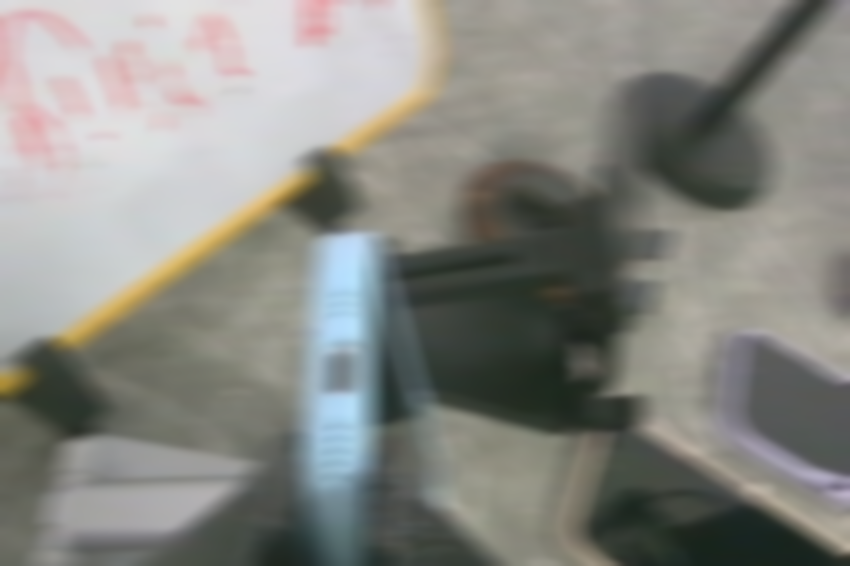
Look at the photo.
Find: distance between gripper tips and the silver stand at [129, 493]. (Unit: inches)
3.9
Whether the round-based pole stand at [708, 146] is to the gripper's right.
yes
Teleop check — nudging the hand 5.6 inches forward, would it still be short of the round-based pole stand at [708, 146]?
yes
